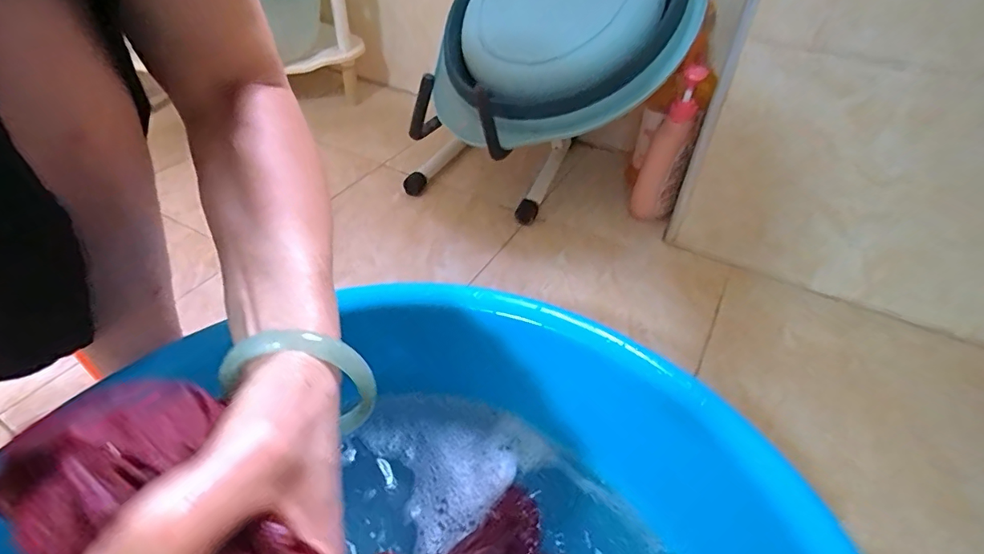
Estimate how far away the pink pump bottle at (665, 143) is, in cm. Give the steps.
Opposite edges: (697, 64), (644, 220)
Actual span ≈ 23.9 cm
Apparent span = sqrt((697 - 644)^2 + (220 - 64)^2) = 165 px
Focal length ≈ 490 px
Distance = focal length * actual span / apparent span = 490 * 23.9 / 165 = 71.0 cm
